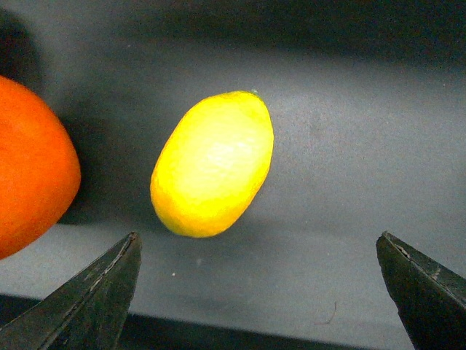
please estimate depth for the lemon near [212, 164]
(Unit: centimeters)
It's roughly 13.0 centimeters from the lens.
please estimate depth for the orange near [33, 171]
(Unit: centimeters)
It's roughly 13.3 centimeters from the lens.
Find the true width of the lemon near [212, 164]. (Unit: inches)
2.0 inches wide.
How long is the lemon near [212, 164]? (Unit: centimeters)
Somewhere around 8.2 centimeters.
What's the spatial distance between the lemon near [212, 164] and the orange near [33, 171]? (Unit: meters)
Straight line: 0.084 meters.
